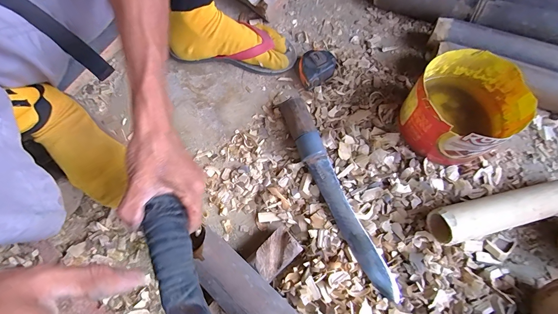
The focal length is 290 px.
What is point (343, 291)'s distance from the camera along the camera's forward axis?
0.384 metres

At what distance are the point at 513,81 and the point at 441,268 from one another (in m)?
0.287

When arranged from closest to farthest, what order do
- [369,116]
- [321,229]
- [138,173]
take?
[138,173] → [321,229] → [369,116]

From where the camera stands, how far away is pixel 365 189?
445mm

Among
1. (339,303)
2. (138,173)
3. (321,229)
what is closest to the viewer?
(138,173)

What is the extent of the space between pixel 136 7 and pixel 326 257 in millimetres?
365

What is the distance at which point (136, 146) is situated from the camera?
0.873 ft

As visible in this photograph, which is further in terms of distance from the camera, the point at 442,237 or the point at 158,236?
the point at 442,237

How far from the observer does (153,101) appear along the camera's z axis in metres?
0.275

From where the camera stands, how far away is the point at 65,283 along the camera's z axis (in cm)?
17.0

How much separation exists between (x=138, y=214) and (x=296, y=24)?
0.477m

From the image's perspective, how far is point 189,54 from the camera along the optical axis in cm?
49.9

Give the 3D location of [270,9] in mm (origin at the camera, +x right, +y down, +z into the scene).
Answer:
(-15, -273, 538)

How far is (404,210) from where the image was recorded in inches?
16.99

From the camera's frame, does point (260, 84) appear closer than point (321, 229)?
No

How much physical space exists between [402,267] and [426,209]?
0.304 ft

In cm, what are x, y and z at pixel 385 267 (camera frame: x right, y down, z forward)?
(14.6, 15.2, 39.8)

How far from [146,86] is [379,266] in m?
0.359

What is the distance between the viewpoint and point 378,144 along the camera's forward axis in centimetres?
46.6

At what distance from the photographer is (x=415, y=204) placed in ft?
1.404

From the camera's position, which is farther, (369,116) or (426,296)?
(369,116)

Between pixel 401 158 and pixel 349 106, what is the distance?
12.2 centimetres

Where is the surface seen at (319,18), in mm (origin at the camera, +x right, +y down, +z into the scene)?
(82, -277, 582)
